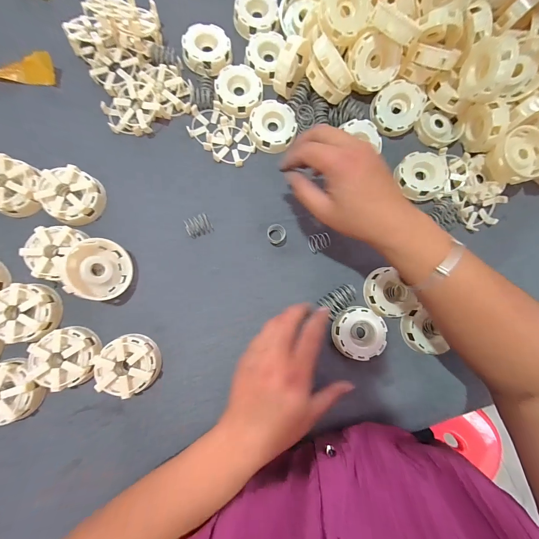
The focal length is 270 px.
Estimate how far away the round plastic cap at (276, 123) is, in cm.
36.6
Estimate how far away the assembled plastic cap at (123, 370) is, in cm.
30.9
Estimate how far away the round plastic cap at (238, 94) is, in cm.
36.7
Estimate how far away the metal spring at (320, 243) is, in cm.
36.0
